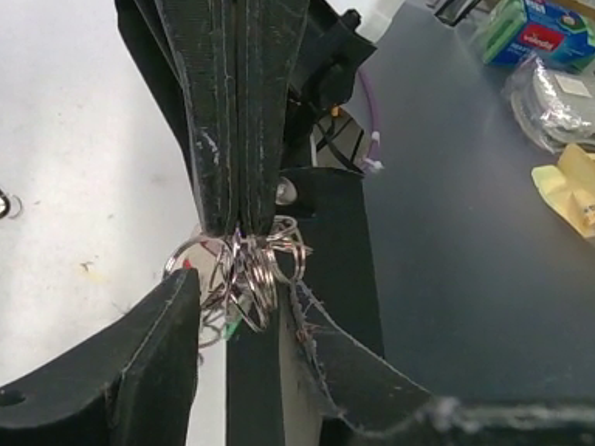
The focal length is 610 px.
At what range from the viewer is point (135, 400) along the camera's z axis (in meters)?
0.080

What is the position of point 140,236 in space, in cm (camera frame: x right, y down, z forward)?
(-12.0, 1.0, 45.9)

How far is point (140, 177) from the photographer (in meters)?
0.486

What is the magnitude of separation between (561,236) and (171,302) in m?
0.623

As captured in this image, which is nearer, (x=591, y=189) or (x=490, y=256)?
(x=490, y=256)

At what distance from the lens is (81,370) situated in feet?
0.275

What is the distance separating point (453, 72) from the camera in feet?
2.430

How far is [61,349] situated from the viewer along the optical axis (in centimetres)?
39.3

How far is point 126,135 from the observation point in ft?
1.643

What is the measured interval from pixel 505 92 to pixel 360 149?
0.260m

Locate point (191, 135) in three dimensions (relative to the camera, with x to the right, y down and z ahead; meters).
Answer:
(-0.026, -0.021, 0.145)

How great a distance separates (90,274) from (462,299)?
325mm

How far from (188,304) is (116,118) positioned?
1.350ft

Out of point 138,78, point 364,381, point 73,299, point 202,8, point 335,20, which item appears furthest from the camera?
point 138,78

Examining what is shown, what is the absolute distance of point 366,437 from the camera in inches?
1.63

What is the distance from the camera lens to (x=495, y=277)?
1.933ft

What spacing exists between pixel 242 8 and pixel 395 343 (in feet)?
1.336

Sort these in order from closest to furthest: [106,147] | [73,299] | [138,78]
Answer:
1. [73,299]
2. [106,147]
3. [138,78]

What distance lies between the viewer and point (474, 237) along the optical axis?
606mm

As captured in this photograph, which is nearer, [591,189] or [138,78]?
[138,78]

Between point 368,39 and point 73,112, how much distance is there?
24.4 centimetres

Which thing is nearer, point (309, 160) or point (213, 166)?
point (213, 166)

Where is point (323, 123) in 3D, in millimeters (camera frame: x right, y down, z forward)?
(24, -98, 599)
